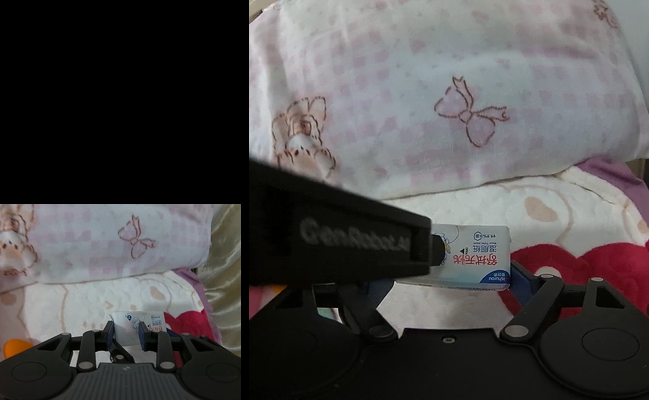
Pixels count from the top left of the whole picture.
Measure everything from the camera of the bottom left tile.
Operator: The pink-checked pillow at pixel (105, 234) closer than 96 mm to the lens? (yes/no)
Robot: No
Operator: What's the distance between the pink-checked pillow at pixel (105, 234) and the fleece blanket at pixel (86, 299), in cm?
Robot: 11.3 cm
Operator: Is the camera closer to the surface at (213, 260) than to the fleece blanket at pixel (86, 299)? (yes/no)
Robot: No
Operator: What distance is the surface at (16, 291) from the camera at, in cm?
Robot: 19.5 cm
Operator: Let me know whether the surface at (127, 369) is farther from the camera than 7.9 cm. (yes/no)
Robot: No
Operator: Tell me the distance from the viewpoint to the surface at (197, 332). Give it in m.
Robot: 0.268 m
